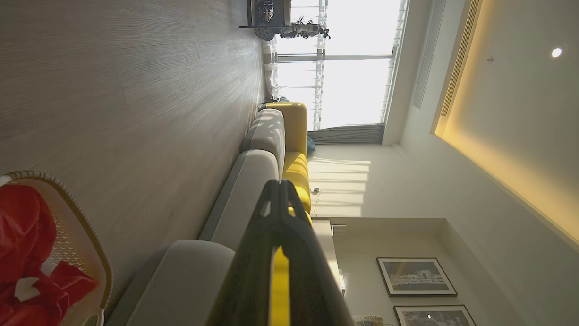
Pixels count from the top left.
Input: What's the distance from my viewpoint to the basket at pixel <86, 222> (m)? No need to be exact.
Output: 0.36 m.
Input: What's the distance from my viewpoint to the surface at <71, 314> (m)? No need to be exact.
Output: 0.37 m.
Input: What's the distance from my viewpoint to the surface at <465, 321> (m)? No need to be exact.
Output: 1.92 m.
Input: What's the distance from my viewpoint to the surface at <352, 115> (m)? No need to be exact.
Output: 4.04 m.
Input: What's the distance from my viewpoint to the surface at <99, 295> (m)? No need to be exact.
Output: 0.39 m.
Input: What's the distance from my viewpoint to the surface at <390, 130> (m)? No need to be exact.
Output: 4.07 m.
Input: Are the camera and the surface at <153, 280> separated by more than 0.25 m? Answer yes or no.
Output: Yes.
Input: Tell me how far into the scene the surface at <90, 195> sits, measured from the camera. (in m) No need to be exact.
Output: 0.53 m.
